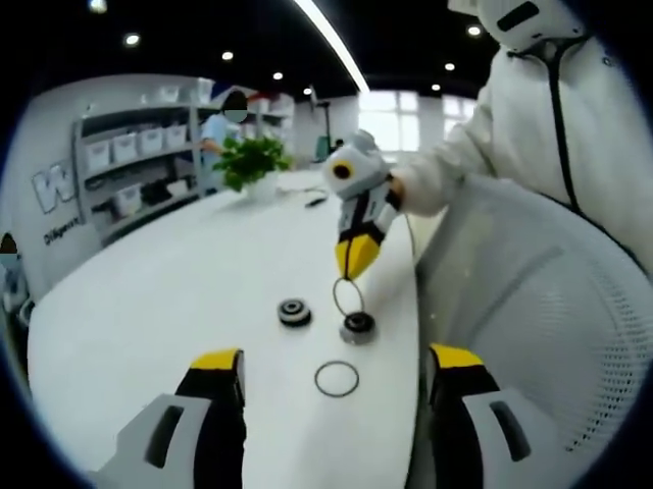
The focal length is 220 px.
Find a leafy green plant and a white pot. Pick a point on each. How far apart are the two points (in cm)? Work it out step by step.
Leafy green plant: pixel (246, 162), depth ~ 77.6 cm
White pot: pixel (261, 191), depth ~ 86.5 cm
Offset across the image ~ 11.2 cm
Depth offset = 86.5 - 77.6 = 8.9 cm
Straight-line distance = sqrt(offset across the image**2 + depth offset**2) = sqrt(11.2**2 + 8.9**2) = 14.3 cm
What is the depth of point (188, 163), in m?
2.32
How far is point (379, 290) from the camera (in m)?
0.32
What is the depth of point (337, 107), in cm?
425.9
